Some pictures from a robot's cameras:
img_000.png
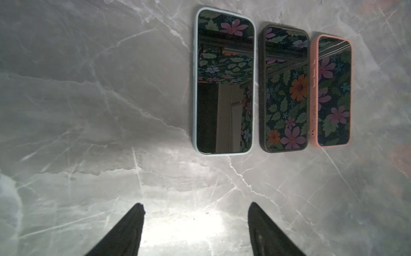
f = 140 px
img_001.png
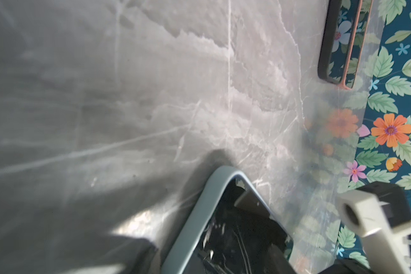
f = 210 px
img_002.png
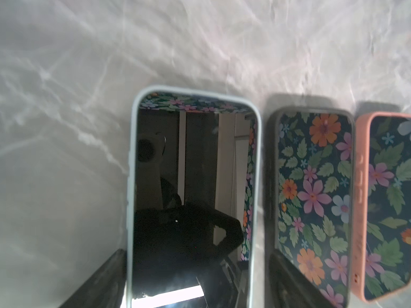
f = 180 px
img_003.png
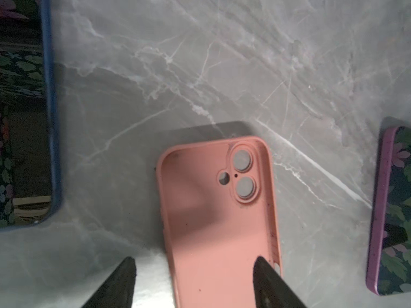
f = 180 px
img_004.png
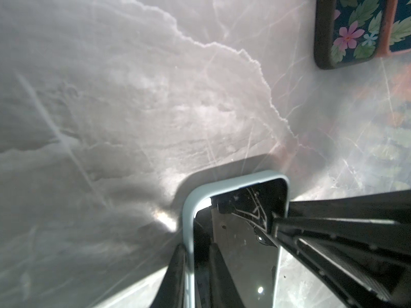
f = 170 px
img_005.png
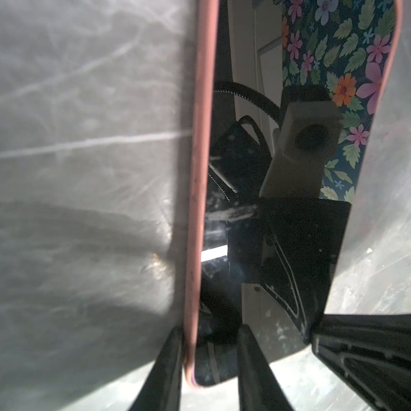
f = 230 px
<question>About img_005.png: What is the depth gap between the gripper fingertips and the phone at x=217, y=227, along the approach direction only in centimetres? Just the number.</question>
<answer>0.6</answer>
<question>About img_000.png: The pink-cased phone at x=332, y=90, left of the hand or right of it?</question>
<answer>right</answer>
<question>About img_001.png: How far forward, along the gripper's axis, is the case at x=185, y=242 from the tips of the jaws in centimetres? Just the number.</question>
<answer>0.7</answer>
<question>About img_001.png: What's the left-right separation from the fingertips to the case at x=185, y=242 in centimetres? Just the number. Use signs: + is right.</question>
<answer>-1.3</answer>
